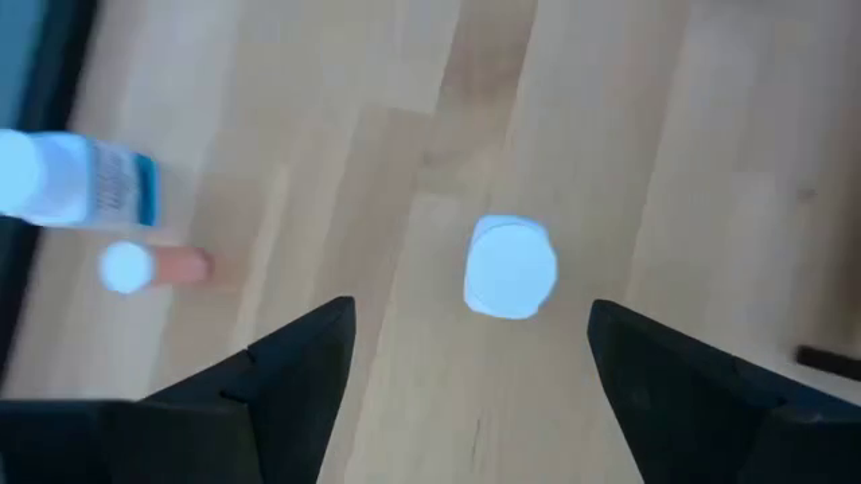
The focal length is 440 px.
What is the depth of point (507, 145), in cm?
27.4
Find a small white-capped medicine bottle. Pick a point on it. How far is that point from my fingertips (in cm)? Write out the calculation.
Where the fingertips would meet: pixel (474, 322), depth ≈ 11.0 cm
Small white-capped medicine bottle: pixel (78, 183), depth ≈ 22.4 cm
Ahead = object depth - fingertip depth = 22.4 - 11.0 = 11.4 cm
Right of the fingertips ≈ -19.6 cm
Down from the fingertips ≈ -5.2 cm
Total distance = sqrt(ahead^2 + right^2 + down^2) = sqrt(11.4^2 + (-19.6)^2 + (-5.2)^2) = 23.3 cm
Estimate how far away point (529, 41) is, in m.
0.275
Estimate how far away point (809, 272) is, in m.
0.258
